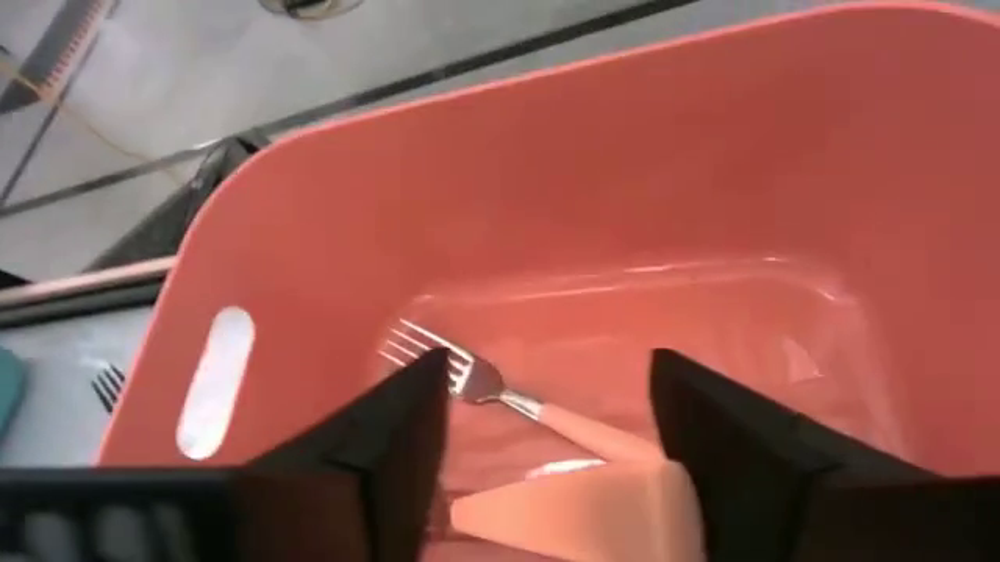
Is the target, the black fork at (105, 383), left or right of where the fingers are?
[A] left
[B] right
[A]

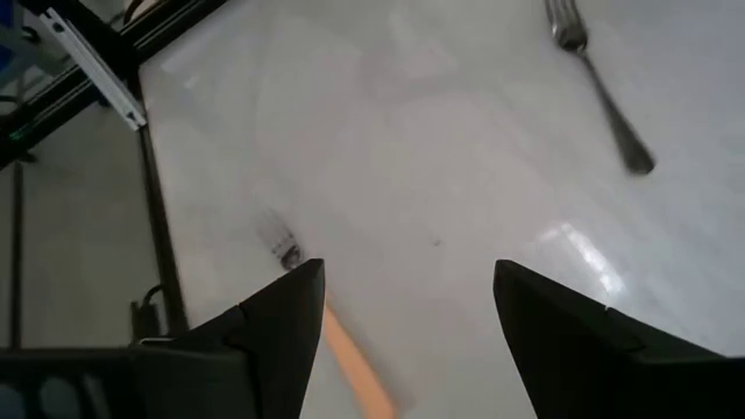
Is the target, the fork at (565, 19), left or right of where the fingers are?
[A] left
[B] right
[B]

